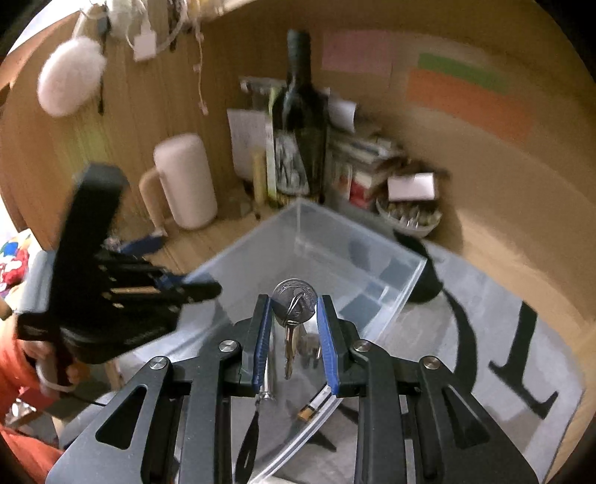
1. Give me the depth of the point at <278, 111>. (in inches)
roughly 9.9 in
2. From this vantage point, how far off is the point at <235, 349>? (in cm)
roughly 7.7 cm
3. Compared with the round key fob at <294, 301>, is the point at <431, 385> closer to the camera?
yes
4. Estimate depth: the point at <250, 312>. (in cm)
roughly 24.8 cm
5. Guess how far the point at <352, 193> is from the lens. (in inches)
roughly 13.1 in
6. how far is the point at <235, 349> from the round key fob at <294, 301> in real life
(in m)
roughly 0.049 m
